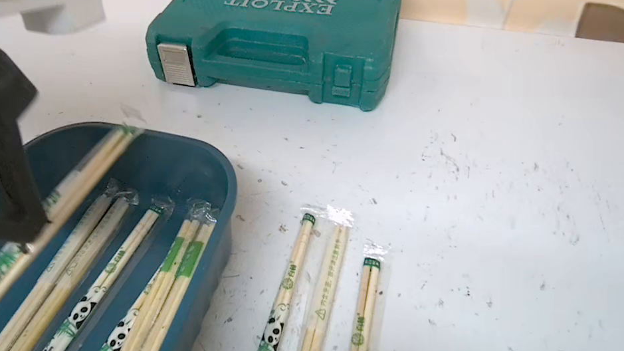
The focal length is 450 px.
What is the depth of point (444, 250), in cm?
32.6
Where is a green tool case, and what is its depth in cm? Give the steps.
Pixel: (261, 25)
Opposite edges: (163, 10), (393, 43)
Apparent span = √((393 - 163)² + (43 - 10)²) = 232 px
Real span ≈ 24.3 cm
Distance from the camera = focal length · real span / apparent span = 450 · 24.3 / 232 = 47.1 cm
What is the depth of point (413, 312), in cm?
29.5
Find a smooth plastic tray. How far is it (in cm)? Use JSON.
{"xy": [172, 167], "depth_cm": 33.3}
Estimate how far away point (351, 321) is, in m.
0.292
